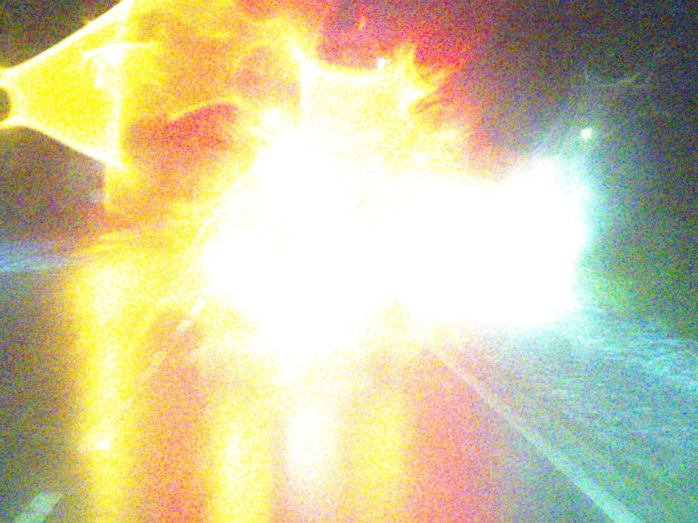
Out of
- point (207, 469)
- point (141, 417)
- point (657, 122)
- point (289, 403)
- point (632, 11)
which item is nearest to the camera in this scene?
point (207, 469)

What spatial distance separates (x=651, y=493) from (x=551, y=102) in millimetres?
19882

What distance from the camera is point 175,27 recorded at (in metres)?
69.5

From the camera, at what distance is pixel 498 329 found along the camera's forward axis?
31712mm

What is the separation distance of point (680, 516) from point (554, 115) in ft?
68.5

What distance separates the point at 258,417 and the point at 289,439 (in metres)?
0.35

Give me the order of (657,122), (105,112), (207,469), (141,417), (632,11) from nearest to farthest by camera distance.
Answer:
(207,469), (141,417), (657,122), (632,11), (105,112)

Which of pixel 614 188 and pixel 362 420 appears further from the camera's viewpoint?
pixel 614 188

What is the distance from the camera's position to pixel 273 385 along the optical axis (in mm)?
19806

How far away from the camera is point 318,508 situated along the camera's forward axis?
65.0ft

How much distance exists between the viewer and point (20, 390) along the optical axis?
103 ft

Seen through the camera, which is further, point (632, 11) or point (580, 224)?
point (632, 11)

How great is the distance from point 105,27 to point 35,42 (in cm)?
225

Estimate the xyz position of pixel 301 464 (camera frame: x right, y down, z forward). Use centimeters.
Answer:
(-42, 182, 1991)

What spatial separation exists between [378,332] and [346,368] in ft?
1.41

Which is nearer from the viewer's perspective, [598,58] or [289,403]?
[289,403]

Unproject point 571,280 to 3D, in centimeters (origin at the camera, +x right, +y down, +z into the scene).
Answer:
(320, 27, 3173)

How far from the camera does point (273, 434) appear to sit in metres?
19.9

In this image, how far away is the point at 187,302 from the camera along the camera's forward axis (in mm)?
19885

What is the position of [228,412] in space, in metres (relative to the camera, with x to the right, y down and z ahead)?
(-1.07, 1.34, 19.74)

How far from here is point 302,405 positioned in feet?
65.5

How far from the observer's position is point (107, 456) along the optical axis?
1394 centimetres

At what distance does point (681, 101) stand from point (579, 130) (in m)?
1.50
